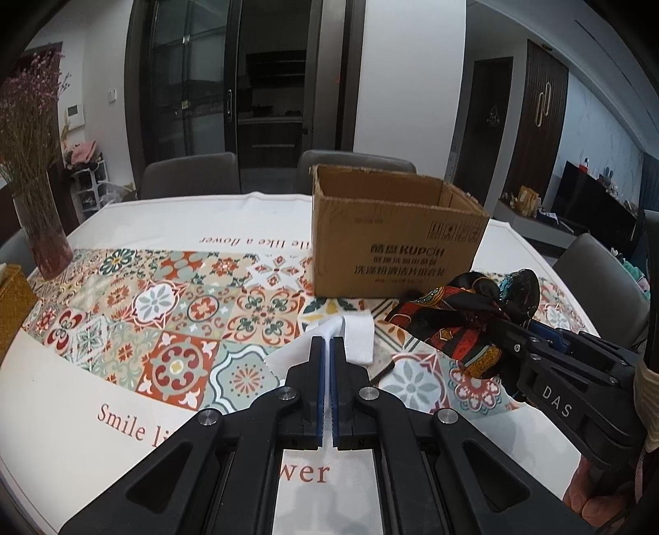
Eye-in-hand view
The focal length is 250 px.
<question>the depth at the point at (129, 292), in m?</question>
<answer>0.338 metres</answer>
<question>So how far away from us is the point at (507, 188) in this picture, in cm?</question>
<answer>204.1 centimetres</answer>
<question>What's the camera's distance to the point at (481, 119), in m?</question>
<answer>2.330 metres</answer>
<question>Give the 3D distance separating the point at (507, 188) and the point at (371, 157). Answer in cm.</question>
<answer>229.5 centimetres</answer>
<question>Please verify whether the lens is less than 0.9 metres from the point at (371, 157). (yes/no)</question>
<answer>yes</answer>
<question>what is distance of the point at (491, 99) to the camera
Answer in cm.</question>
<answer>200.0 centimetres</answer>
